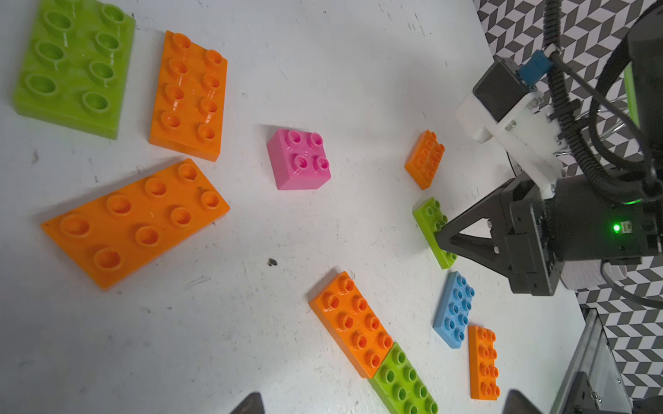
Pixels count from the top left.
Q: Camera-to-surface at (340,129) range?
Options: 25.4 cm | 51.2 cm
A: 25.4 cm
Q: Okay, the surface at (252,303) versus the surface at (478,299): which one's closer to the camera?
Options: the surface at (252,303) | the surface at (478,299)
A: the surface at (252,303)
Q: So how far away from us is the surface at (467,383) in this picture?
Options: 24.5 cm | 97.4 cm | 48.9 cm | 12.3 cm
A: 24.5 cm
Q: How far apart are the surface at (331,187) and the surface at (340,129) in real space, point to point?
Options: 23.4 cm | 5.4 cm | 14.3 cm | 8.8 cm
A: 5.4 cm
